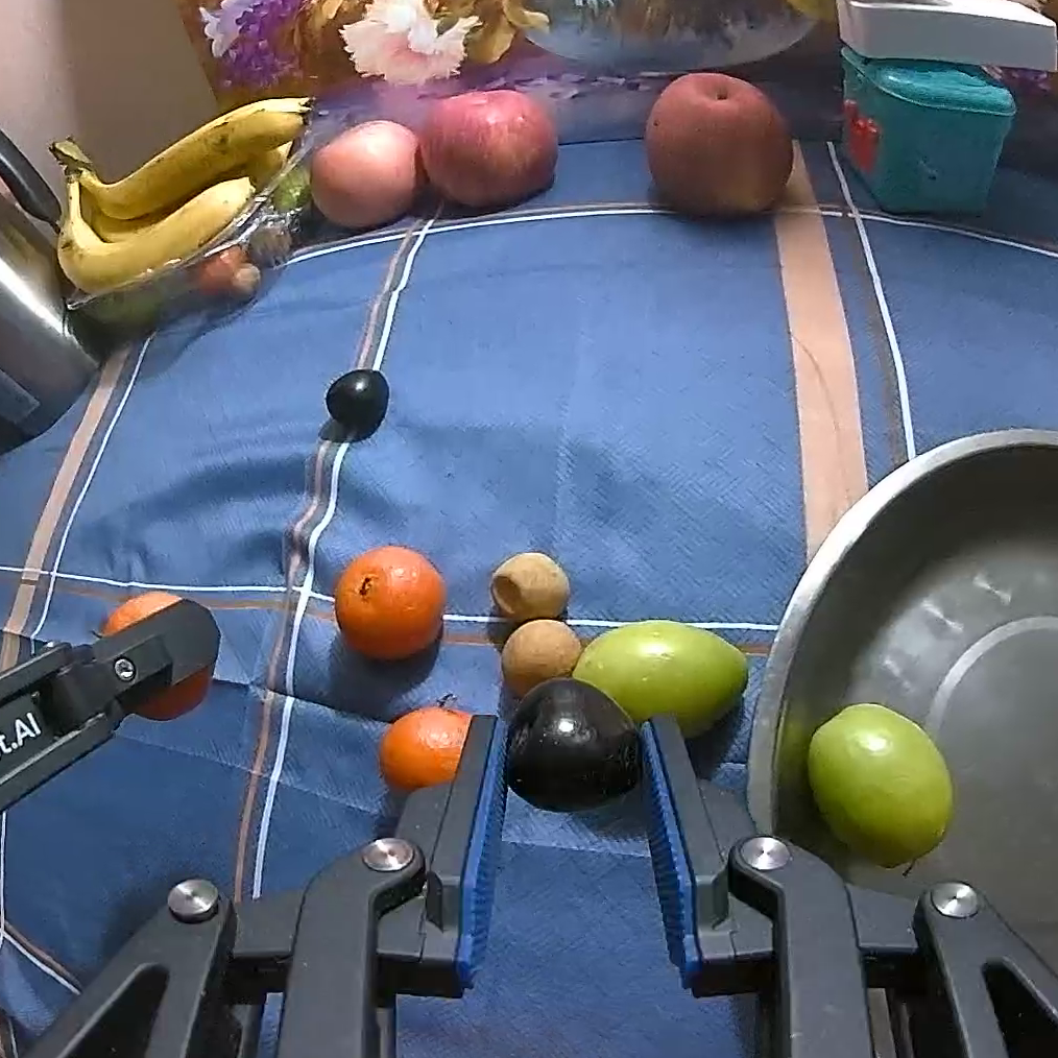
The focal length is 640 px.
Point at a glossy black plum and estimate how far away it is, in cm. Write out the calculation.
Location: (573, 744)
Endpoints: (572, 678), (572, 810)
Span in the image = 810 - 678 = 132 px
Physical span: about 2.6 cm
Depth = focal length * physical span / span in the image = 640 * 2.6 / 132 = 12.6 cm
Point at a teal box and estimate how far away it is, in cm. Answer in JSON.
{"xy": [923, 128], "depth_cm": 22.2}
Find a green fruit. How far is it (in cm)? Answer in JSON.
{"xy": [880, 783], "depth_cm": 15.2}
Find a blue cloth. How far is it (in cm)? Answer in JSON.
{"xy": [591, 397], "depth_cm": 25.4}
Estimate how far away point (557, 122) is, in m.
0.332
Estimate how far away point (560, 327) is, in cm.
27.4
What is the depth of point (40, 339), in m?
0.313
